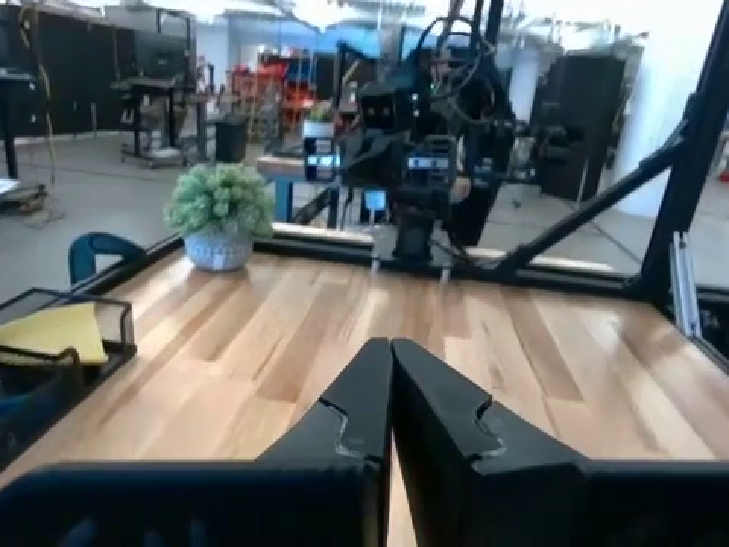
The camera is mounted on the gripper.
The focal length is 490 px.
[request] What distance separates the spot at pixel (x=612, y=350) from the camera? Answer in millimetres.
[reply] The camera is separated from the spot at pixel (x=612, y=350) by 595 millimeters.
[request] In this picture, how far from the camera is the spot at pixel (x=258, y=414)? Answer in millimetres.
[reply] The range from the camera to the spot at pixel (x=258, y=414) is 411 millimeters.
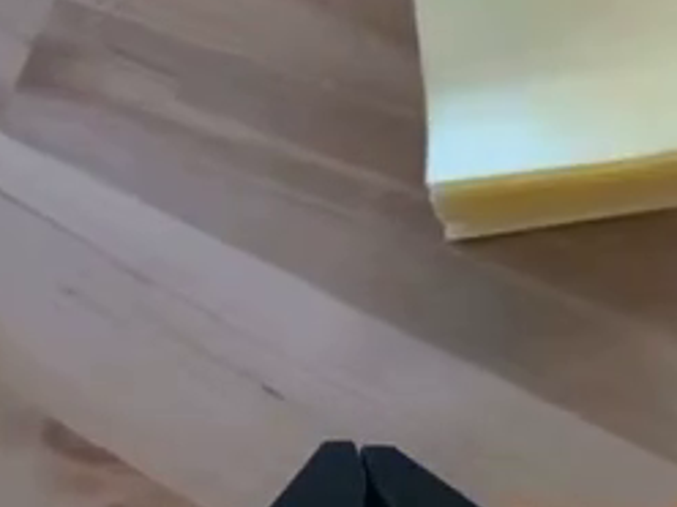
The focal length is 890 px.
[request] What distance separates the spot at pixel (x=318, y=134) from the camera? Answer in millimetres.
[reply] The camera is separated from the spot at pixel (x=318, y=134) by 155 millimeters.
[request] In this picture, how far from the camera is the spot at pixel (x=312, y=331)? Answer in millimetres.
[reply] The range from the camera to the spot at pixel (x=312, y=331) is 149 millimeters.
